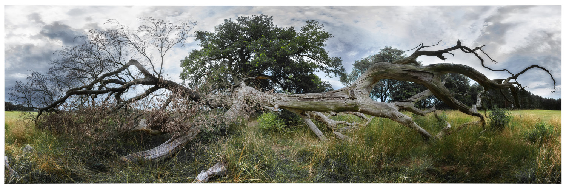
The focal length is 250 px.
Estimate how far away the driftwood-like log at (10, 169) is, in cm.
379.7
